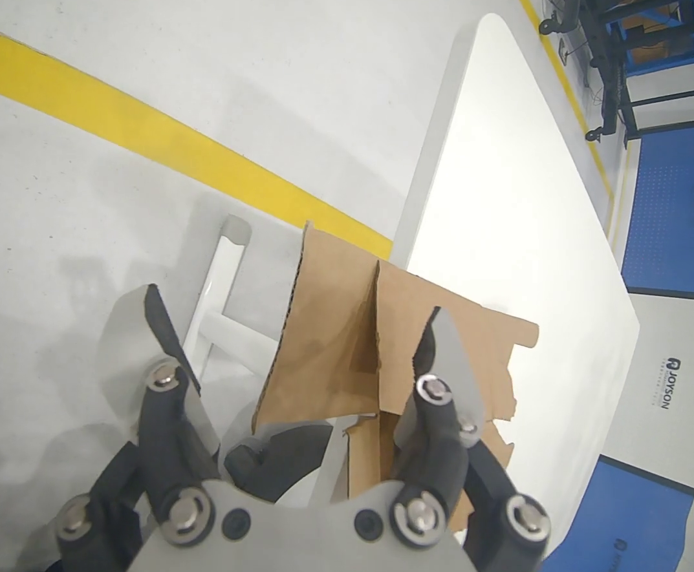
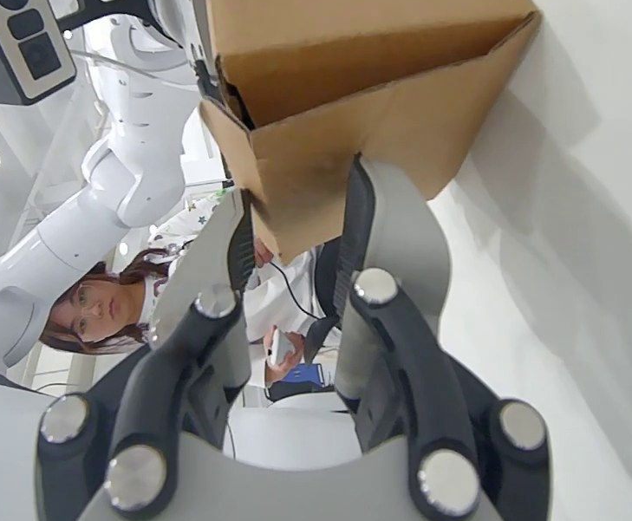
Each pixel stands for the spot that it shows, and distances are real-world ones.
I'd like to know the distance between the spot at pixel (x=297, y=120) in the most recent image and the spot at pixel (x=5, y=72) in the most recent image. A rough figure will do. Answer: About 17 centimeters, straight-line.
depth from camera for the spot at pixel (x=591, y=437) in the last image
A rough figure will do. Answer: About 12 centimeters.
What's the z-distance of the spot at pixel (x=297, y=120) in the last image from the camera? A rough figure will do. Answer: It's 10 centimeters away.
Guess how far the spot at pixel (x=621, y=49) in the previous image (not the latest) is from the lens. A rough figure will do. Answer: About 206 centimeters.
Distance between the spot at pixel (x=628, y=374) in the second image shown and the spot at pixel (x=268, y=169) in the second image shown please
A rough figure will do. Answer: roughly 10 centimeters
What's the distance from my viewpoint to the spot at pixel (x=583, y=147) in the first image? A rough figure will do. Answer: 235 centimeters.
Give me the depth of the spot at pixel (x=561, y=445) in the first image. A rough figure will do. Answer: It's about 51 centimeters away.
